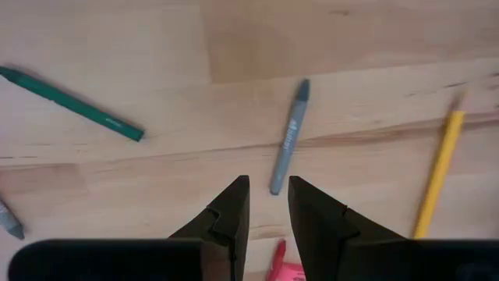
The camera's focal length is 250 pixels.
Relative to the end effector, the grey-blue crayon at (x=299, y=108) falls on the right.
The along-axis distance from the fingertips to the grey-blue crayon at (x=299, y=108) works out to 7.1 cm.
